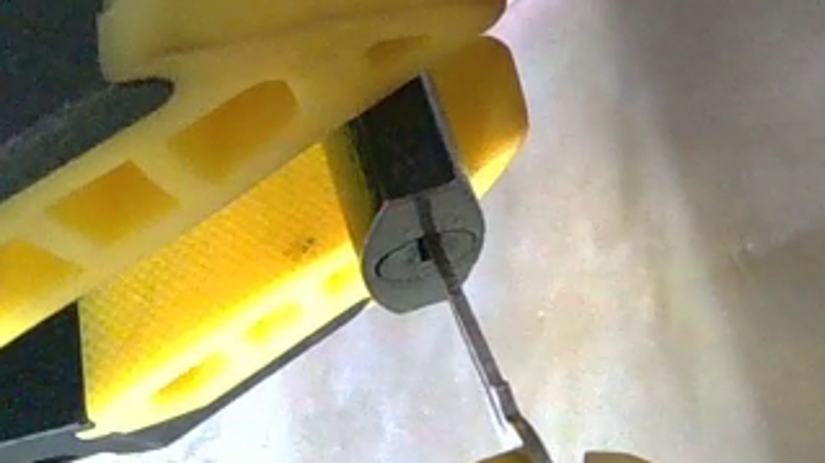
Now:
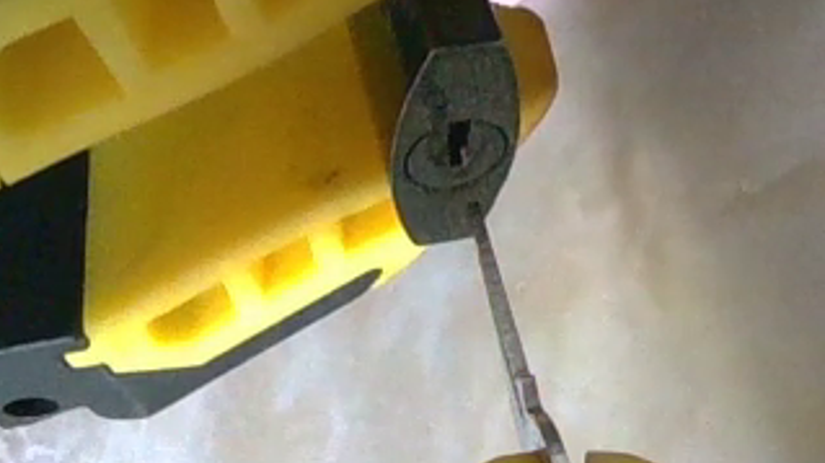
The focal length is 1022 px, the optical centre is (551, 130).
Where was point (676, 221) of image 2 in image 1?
[684, 272]
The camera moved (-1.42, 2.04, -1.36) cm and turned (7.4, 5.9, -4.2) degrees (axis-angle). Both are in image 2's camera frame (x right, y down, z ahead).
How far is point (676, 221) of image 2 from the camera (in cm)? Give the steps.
Same point in image 1: (684, 272)
Lens distortion: small
Without the rotation = (684, 272) rotated by (-7.4, -5.9, 4.2) degrees = (564, 414)
Disparity in y = 414 - 221 = 193 px
Pixels from centre = 414 - 130 = 284 px
Depth = (focal length * move down - pixels from centre * move ahead) / disparity = (1022 * 2.04 - 284 * (-1.36)) / 193 = (2084.88 - (-386.24)) / 193 = 2471.12 / 193 = 12.8 cm
